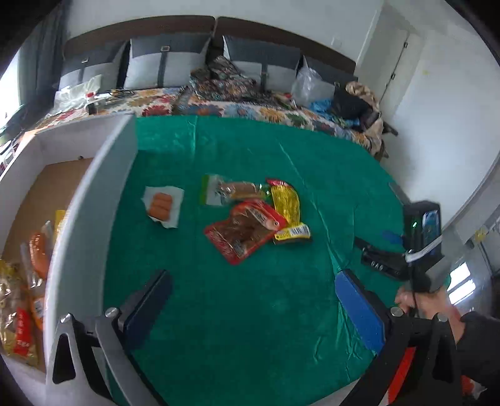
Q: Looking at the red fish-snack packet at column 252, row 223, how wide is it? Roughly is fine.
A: 0.08 m
